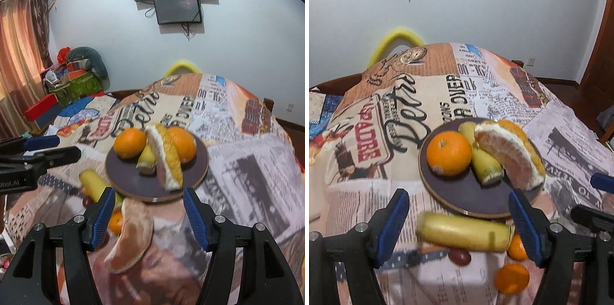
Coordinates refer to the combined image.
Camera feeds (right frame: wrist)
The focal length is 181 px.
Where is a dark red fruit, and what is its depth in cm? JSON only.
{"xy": [459, 257], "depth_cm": 16.9}
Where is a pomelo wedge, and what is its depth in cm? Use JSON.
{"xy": [513, 156], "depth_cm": 22.5}
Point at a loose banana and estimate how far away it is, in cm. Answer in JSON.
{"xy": [464, 235], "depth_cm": 17.5}
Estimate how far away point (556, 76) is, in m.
1.86
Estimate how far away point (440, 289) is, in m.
0.15
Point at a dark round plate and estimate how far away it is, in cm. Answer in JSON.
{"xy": [459, 194], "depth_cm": 23.3}
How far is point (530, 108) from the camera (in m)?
0.42
